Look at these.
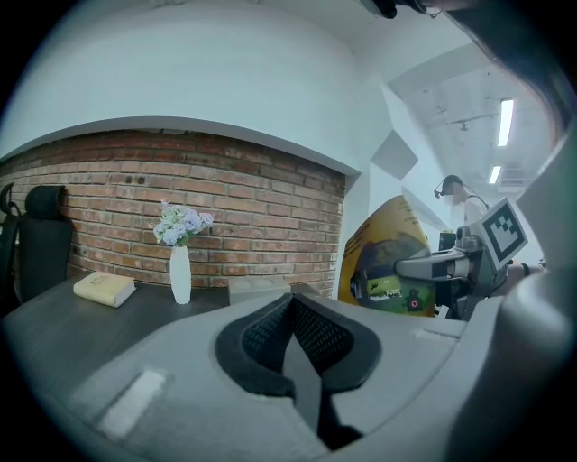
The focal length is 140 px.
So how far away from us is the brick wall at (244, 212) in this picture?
581 millimeters.

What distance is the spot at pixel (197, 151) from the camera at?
469 millimeters.

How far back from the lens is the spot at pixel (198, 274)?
508 millimeters.

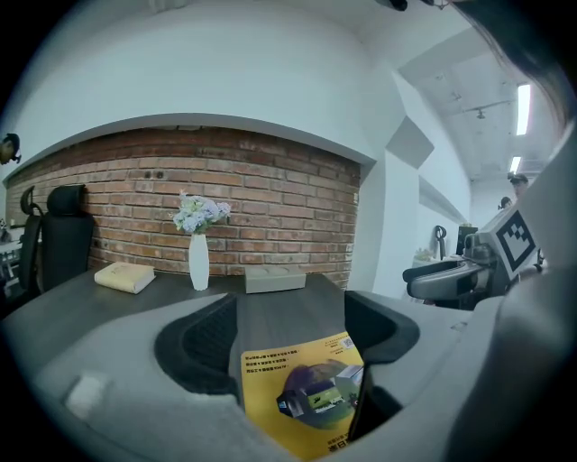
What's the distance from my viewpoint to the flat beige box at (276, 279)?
499 millimeters.

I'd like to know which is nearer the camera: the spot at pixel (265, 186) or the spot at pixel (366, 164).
The spot at pixel (265, 186).

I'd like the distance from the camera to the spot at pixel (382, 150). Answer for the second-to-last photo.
599 millimeters.

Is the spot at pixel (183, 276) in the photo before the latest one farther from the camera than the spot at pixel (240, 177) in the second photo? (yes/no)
No.

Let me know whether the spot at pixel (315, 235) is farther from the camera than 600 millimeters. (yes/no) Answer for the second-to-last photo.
Yes.

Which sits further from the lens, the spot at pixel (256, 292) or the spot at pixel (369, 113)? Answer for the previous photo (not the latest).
The spot at pixel (369, 113).

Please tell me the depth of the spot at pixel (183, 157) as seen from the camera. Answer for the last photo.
469 millimeters.

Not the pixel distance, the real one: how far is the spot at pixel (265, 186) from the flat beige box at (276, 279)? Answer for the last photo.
410 millimeters.

